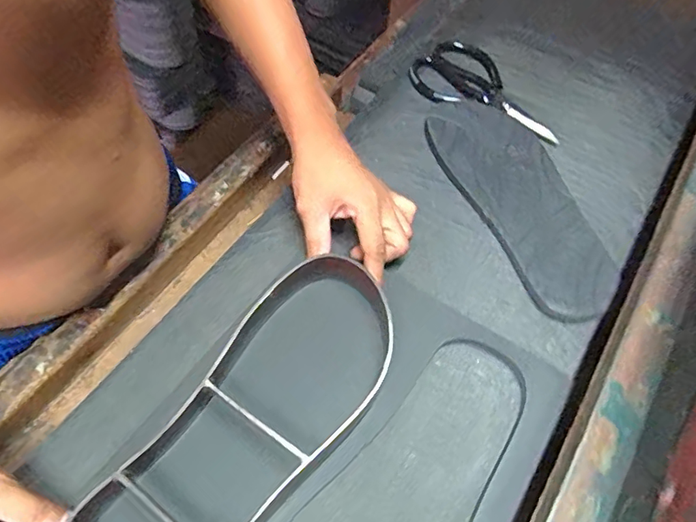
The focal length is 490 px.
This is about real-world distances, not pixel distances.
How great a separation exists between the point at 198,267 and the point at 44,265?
0.601 ft

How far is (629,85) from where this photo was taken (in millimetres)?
625

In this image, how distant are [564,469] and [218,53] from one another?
5.658ft

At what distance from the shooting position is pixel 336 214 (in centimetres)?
44.0

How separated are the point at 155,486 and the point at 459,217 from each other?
36.2 cm

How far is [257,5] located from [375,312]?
273mm

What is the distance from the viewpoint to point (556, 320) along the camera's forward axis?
43.4 centimetres

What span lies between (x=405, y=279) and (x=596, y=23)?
798 mm

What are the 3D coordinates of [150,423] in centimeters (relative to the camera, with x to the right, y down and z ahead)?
(-15.7, 13.1, 38.5)

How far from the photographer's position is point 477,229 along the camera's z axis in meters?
0.494

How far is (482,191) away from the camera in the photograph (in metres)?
0.511

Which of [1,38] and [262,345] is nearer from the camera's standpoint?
[1,38]

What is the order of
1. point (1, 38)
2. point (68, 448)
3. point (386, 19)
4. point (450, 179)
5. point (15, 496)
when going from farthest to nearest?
1. point (386, 19)
2. point (450, 179)
3. point (68, 448)
4. point (15, 496)
5. point (1, 38)

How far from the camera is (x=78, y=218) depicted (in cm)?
35.9

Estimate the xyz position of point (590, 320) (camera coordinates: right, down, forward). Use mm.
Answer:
(217, 55, 429)

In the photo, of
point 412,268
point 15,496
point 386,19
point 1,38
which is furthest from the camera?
point 386,19

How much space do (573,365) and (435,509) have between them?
172mm

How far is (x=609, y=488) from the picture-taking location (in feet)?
0.896

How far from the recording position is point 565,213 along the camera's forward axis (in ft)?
1.639

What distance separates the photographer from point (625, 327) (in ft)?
1.116

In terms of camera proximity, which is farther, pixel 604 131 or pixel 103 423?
pixel 604 131

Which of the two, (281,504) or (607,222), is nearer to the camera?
(281,504)

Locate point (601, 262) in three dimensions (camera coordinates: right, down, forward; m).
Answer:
(0.244, 0.003, 0.465)
